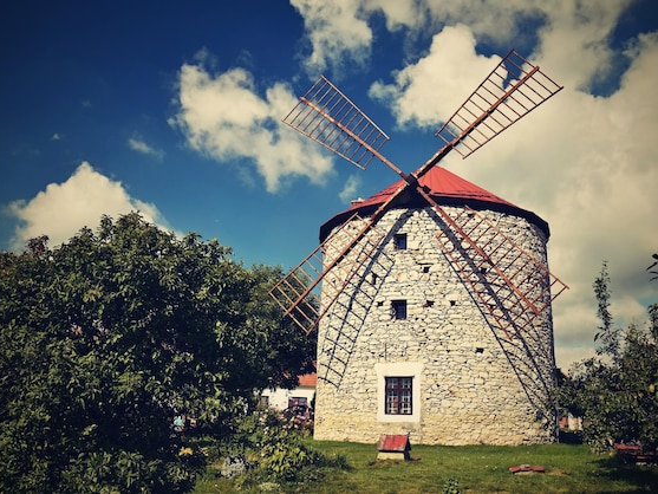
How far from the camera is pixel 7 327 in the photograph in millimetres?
13155

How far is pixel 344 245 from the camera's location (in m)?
22.4

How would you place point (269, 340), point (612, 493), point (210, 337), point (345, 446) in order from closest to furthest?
1. point (612, 493)
2. point (210, 337)
3. point (345, 446)
4. point (269, 340)

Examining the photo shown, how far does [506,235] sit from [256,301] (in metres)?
12.7

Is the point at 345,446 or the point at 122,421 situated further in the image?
the point at 345,446

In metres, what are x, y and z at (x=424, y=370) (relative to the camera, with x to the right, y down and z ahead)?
(3.71, 4.79, 19.42)

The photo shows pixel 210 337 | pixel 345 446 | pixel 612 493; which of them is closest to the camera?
pixel 612 493

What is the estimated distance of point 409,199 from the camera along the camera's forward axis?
21.3 m

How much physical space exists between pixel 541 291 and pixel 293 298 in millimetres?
12737

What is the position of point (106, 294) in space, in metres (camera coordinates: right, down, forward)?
(-6.02, 1.30, 13.58)

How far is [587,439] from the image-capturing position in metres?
13.8

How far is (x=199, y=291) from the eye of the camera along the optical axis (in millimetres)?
14925

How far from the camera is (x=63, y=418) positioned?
12.8m

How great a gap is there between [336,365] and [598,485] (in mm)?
10751

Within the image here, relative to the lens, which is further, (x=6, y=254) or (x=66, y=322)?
(x=6, y=254)

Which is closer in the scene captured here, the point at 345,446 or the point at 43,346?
the point at 43,346

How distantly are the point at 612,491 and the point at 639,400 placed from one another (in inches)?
92.9

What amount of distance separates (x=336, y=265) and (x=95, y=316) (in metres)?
10.8

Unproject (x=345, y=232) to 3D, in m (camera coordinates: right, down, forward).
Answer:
(0.74, -0.66, 22.47)

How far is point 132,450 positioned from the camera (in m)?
13.3

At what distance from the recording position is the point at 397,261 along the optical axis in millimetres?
20893

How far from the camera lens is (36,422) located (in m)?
12.2

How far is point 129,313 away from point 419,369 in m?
11.0
